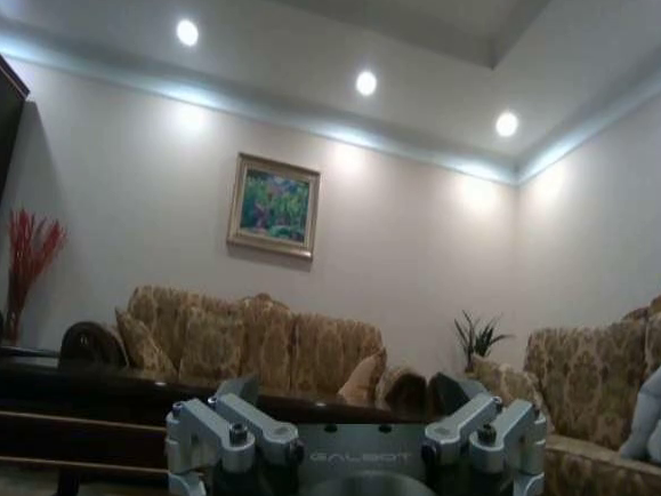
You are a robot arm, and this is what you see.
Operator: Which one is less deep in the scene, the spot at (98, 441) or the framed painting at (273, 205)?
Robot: I'd say the spot at (98, 441).
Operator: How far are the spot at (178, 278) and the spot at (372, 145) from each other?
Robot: Around 6.7 ft, point to point.
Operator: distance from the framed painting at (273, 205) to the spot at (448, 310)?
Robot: Close to 6.0 ft.
